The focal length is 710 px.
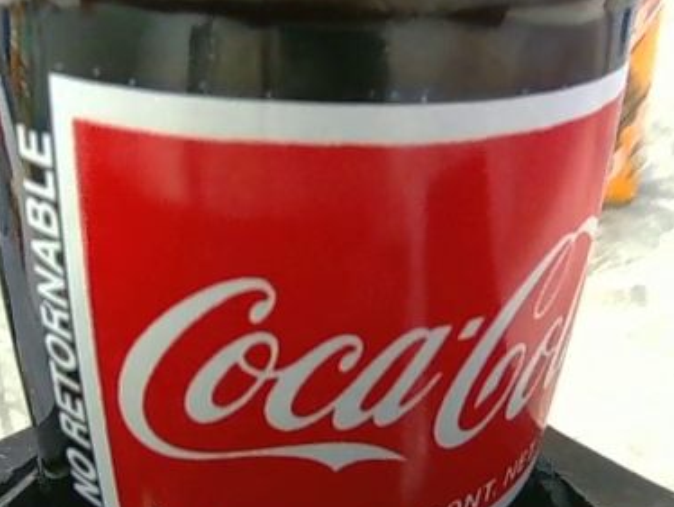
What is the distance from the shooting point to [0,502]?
80mm

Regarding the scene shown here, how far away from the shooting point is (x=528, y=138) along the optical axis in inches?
1.96

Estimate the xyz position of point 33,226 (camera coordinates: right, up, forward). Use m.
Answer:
(-0.022, 0.002, 0.052)

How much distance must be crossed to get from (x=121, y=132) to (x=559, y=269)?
0.036m

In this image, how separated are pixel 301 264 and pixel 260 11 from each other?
1.6 centimetres

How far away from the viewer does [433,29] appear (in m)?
0.045

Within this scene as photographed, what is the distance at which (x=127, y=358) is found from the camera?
52mm

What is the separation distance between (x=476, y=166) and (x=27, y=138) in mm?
31

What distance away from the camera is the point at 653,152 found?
1.528 ft

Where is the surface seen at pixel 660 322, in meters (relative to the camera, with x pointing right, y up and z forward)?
(0.182, -0.039, 0.398)

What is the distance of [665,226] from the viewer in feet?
1.417

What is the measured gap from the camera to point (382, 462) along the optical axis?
58mm

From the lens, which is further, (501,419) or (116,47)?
(501,419)

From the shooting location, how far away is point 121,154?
0.149 feet

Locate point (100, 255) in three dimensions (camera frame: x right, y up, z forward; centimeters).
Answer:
(-1.6, 0.0, 4.9)

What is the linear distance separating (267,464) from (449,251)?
0.022 m

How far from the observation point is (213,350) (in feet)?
0.168

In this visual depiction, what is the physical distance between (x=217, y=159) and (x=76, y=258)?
0.013m
